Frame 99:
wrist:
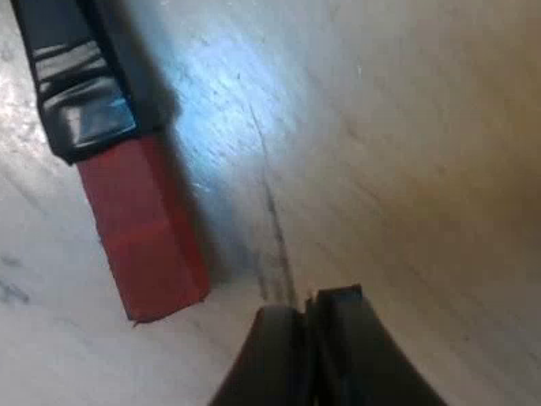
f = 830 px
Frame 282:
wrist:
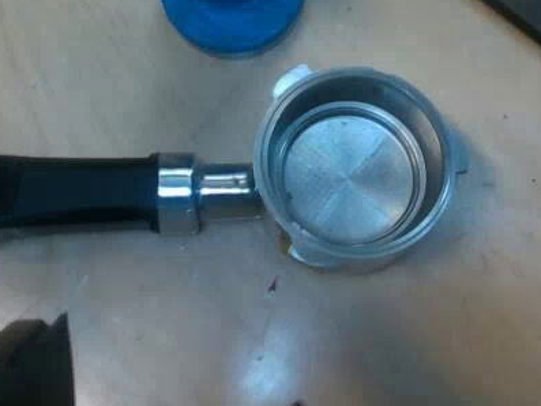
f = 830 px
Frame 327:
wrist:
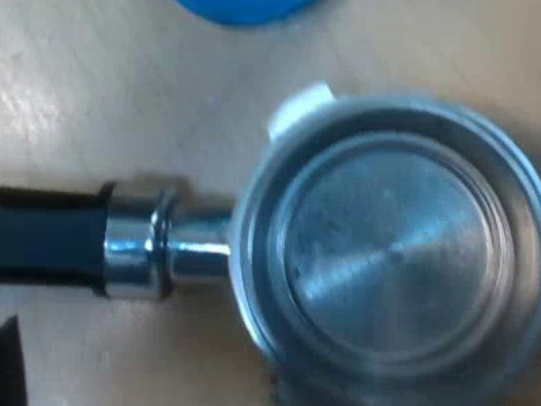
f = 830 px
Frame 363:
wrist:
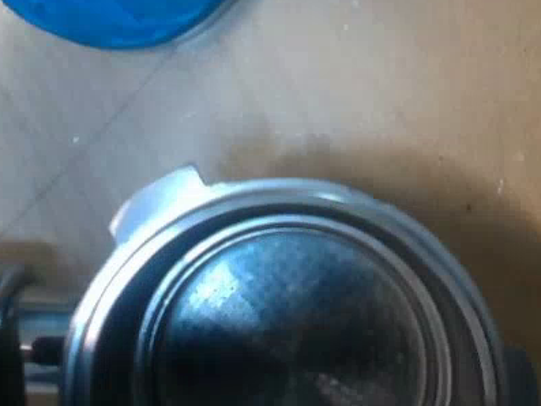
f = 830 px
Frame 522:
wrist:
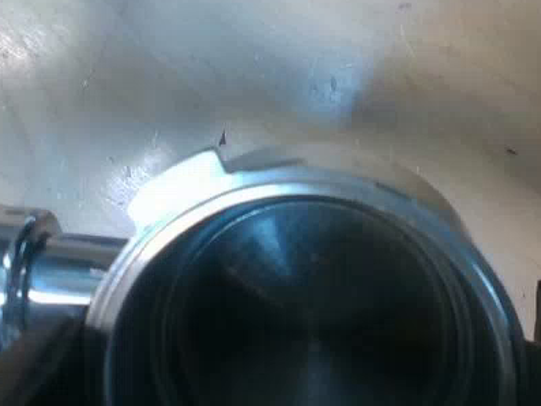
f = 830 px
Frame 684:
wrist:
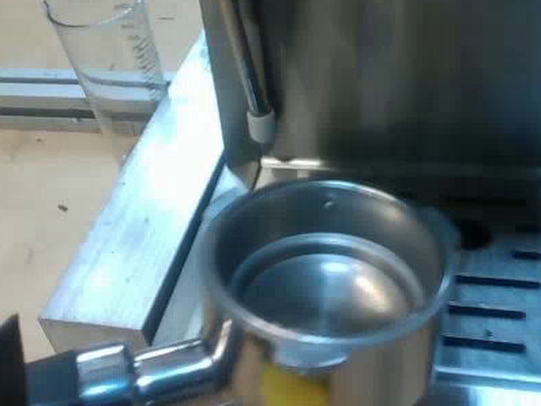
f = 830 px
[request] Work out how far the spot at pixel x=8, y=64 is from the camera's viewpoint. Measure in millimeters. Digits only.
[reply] 641
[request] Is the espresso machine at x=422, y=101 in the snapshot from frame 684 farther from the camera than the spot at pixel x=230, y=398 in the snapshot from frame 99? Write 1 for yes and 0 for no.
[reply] 1
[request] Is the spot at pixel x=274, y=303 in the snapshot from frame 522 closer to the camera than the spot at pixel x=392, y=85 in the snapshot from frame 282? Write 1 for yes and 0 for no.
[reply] 1
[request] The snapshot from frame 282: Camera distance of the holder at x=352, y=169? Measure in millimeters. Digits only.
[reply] 263
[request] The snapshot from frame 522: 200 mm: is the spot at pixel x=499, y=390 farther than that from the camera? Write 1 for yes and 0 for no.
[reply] 0
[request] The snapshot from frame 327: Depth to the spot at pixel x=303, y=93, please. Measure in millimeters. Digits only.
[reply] 195
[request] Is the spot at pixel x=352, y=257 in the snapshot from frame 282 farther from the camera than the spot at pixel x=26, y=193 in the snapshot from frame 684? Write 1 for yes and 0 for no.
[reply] 0
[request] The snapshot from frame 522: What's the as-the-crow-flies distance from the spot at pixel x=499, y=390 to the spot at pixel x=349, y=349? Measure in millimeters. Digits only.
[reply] 25
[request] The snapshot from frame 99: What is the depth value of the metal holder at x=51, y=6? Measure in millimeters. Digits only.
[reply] 212
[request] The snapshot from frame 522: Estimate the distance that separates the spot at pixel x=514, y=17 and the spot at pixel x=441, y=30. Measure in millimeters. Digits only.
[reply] 25
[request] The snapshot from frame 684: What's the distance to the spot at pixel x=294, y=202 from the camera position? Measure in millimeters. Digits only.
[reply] 245
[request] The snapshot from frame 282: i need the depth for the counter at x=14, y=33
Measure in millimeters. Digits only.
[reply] 299
